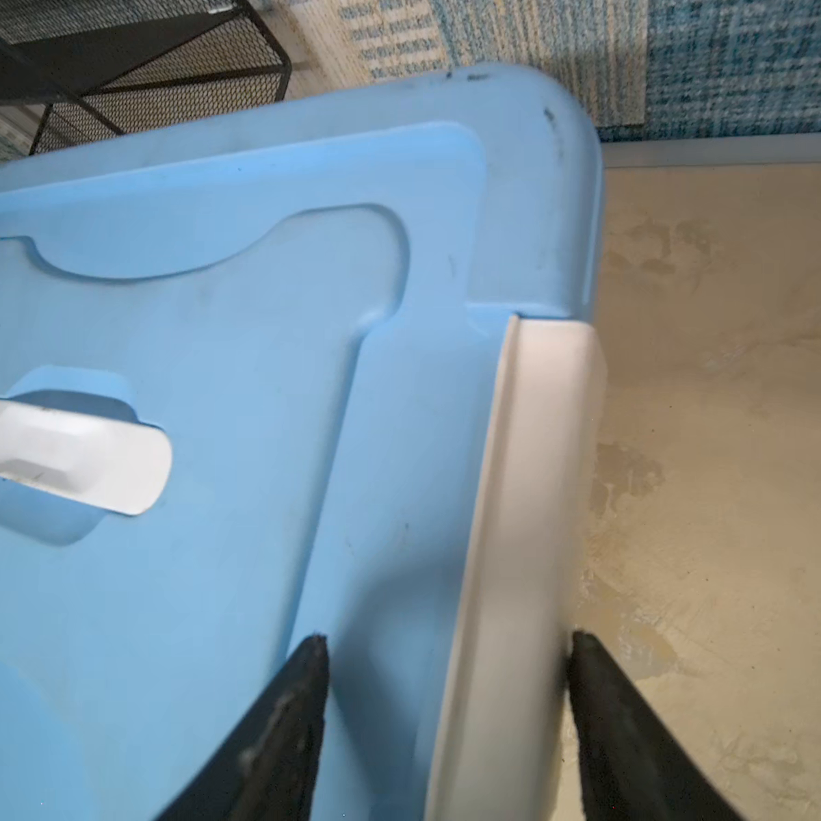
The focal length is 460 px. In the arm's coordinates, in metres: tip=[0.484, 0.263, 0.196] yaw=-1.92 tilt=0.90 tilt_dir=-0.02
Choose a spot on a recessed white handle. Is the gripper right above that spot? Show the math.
Recessed white handle: at (66, 455)
Spot straight below the gripper: (443, 669)
Error right in the picture ≈ -0.129 m
Error up in the picture ≈ 0.054 m
Picture right, in the arm's axes = (cos(yaw), sin(yaw)) = (cos(-1.92), sin(-1.92)) = (-0.342, -0.940)
Picture up, in the arm's axes = (-sin(yaw), cos(yaw)) = (0.940, -0.342)
Move = error right × picture right + error up × picture up = -0.129 × (-0.342, -0.940) + 0.054 × (0.940, -0.342) = (0.095, 0.103) m
Target = tip + move = (0.484, 0.263) + (0.095, 0.103) = (0.579, 0.366) m
Distance to move = √(0.095² + 0.103²) = 0.140 m
Lined up (within 0.02 m)? 0.140 ≥ 0.02, so no
